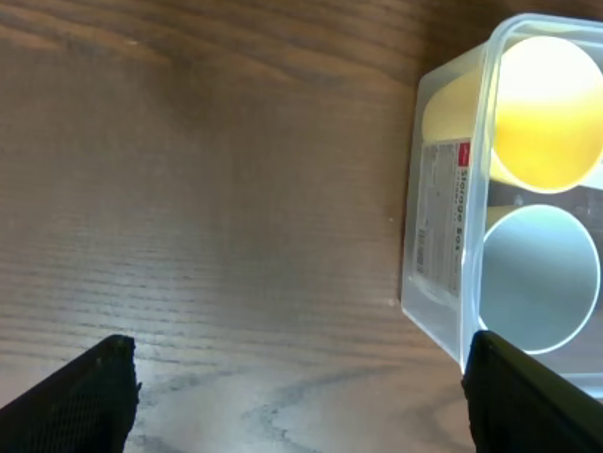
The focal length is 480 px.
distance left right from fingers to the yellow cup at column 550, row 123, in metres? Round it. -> Right by 0.14 metres
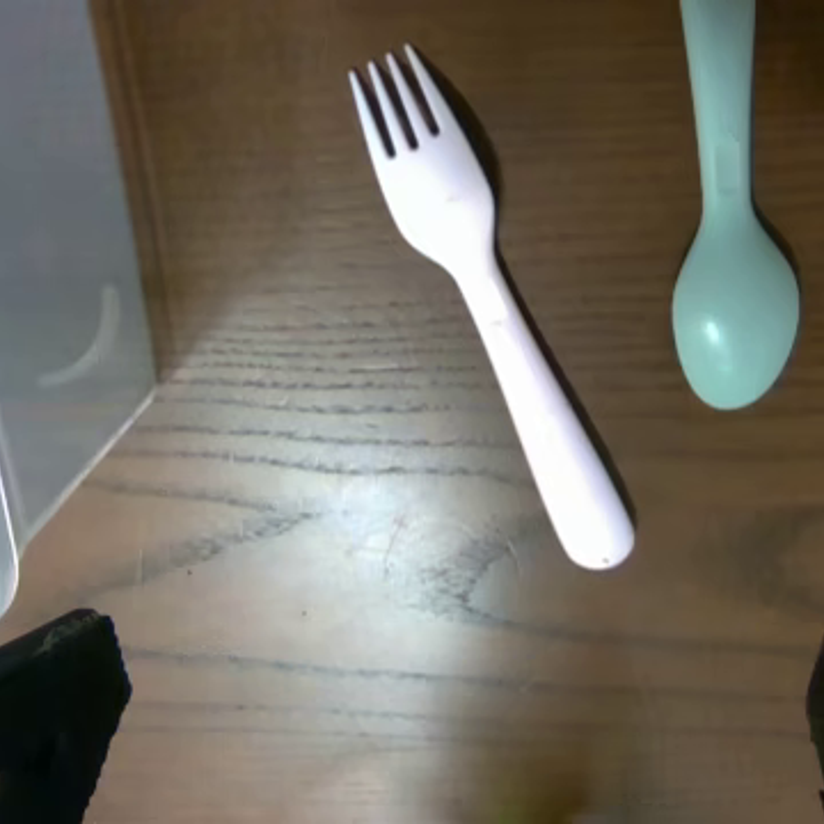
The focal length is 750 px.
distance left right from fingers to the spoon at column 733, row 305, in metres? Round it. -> Right by 0.07 metres
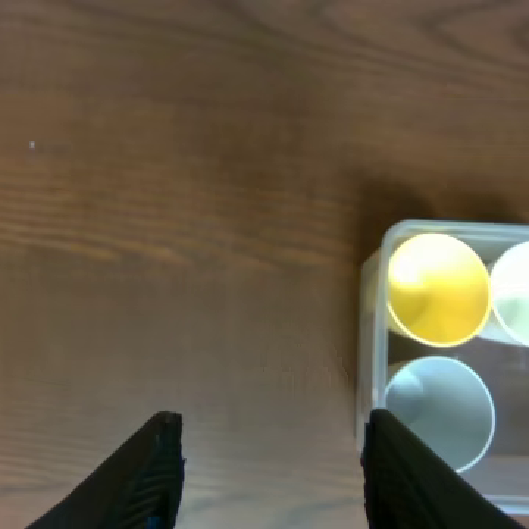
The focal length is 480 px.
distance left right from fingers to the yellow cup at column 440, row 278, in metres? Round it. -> Right by 0.13 metres
